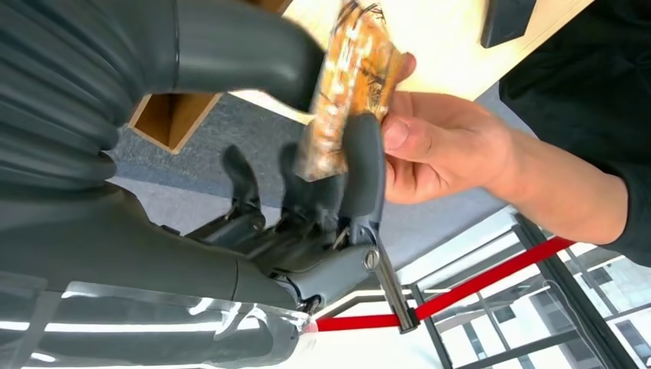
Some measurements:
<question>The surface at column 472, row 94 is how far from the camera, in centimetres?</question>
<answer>~62 centimetres</answer>
